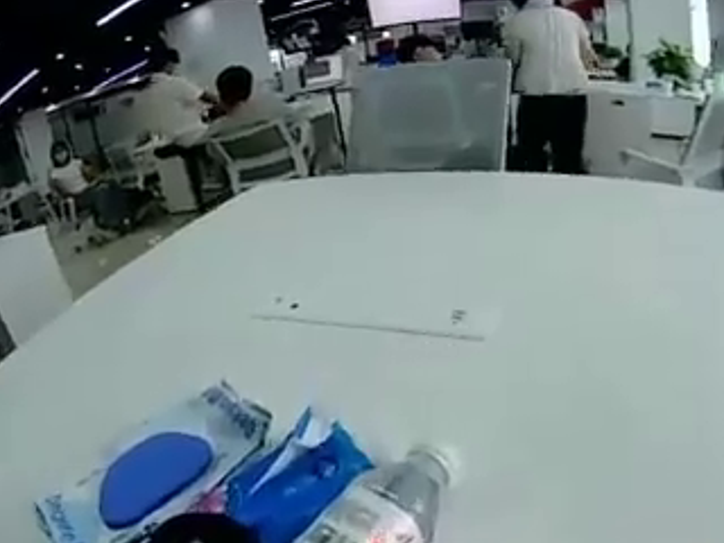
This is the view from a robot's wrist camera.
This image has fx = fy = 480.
From where the picture was taken, pixel <512, 501> is about 342 mm away.
Comparing pixel <306, 363> with pixel <591, 507>, the nearer to the camera is pixel <591, 507>.
Measured from the camera, pixel <134, 410> is 500 mm away.
Measured from the camera, pixel <342, 365> is 554 mm away.
From the viewpoint of this photo, pixel <539, 394> is 471 mm away.
Pixel <286, 412> is at a depth of 473 mm.
